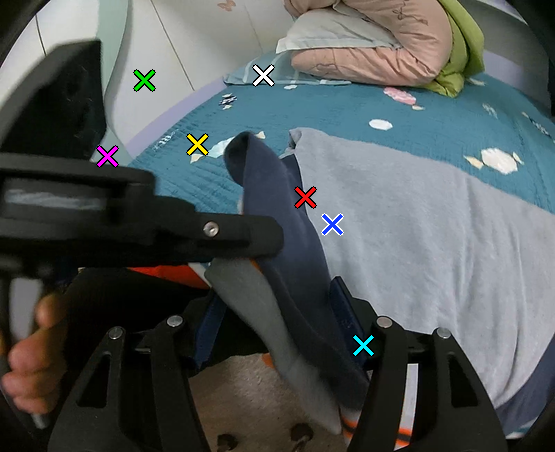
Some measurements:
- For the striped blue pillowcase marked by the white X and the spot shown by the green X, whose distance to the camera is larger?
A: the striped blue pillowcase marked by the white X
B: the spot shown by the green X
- A
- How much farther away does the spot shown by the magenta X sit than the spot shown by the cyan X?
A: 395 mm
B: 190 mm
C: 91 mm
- A
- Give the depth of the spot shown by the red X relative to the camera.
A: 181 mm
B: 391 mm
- A
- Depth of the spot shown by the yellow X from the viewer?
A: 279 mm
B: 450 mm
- B
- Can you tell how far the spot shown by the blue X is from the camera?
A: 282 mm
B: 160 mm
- B
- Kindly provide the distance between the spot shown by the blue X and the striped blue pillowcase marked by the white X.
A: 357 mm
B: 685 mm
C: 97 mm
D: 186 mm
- B
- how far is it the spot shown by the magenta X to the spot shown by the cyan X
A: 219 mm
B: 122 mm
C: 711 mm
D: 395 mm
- C
